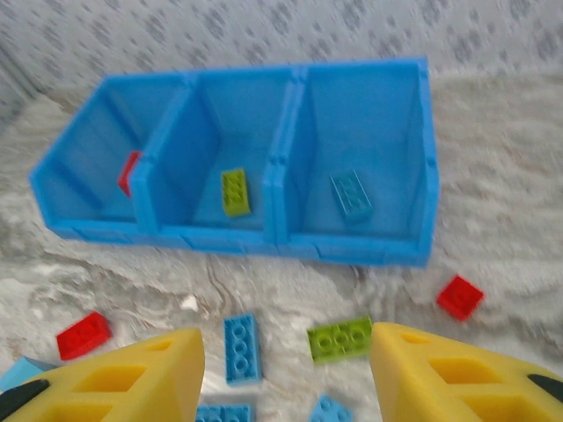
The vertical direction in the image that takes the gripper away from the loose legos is up.
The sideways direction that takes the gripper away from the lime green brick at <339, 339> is left.
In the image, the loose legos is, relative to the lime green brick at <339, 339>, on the left.
